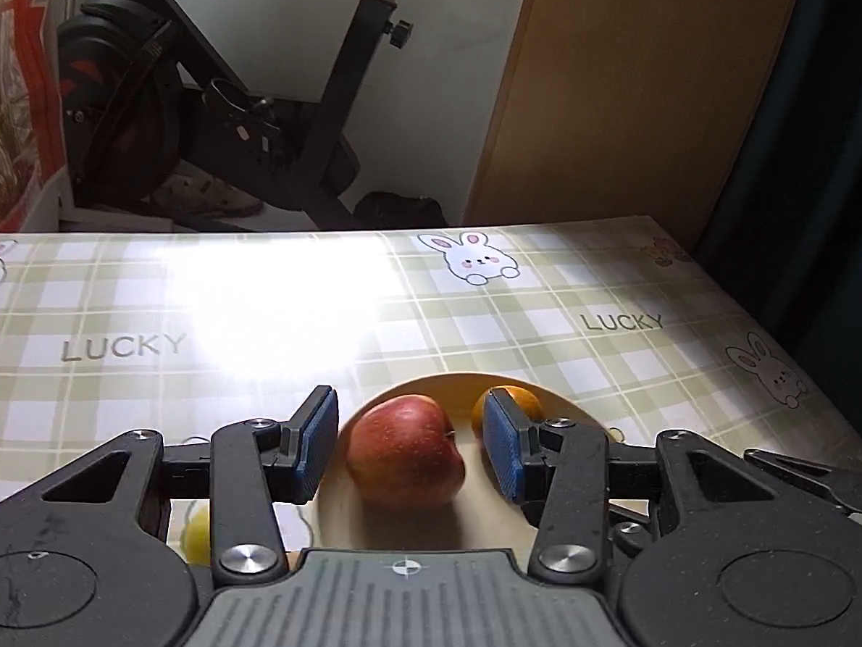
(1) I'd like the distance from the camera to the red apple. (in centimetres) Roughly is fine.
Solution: 25 centimetres
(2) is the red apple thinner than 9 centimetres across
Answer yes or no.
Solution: yes
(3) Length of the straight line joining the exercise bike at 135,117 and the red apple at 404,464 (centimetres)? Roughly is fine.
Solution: 109 centimetres
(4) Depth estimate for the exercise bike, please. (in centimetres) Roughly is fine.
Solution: 105 centimetres
